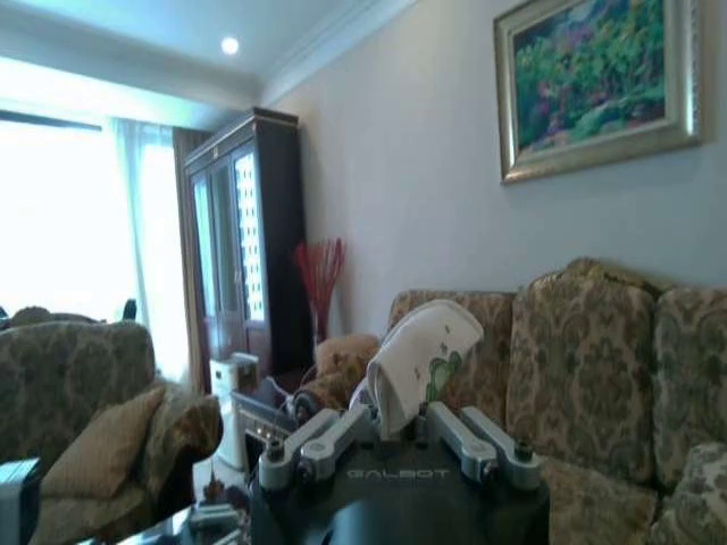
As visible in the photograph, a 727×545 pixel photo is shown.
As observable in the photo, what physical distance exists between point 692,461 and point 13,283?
4.809 metres

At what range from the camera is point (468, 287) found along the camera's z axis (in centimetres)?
214.5

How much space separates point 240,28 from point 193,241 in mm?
1926

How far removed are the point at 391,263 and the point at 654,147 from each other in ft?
4.948

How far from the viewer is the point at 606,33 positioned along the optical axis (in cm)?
158.7

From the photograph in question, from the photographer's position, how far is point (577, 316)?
1.482 m

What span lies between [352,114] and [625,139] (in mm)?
1765

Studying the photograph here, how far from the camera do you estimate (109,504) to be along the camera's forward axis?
1.455 meters

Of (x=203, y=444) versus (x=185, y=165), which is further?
(x=185, y=165)

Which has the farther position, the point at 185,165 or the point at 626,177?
the point at 185,165

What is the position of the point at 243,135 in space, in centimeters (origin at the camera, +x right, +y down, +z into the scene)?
(-102.7, -89.8, 309.5)

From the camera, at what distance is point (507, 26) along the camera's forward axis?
1864mm

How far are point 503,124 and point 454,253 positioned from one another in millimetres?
599

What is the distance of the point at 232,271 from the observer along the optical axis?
3.442 meters

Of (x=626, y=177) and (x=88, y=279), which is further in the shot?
(x=88, y=279)

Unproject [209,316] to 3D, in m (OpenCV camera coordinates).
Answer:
(-1.672, 0.310, 3.938)

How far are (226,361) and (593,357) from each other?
8.005 ft

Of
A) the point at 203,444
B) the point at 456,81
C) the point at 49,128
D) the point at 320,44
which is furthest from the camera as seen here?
the point at 49,128

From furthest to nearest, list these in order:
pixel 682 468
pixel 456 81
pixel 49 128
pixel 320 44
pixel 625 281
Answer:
pixel 49 128 > pixel 320 44 > pixel 456 81 > pixel 625 281 > pixel 682 468

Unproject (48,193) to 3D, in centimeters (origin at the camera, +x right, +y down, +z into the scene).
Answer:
(-308.9, -61.2, 355.8)

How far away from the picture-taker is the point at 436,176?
2262 millimetres

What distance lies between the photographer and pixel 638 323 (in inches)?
53.19

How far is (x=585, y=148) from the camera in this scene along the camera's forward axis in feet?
5.493
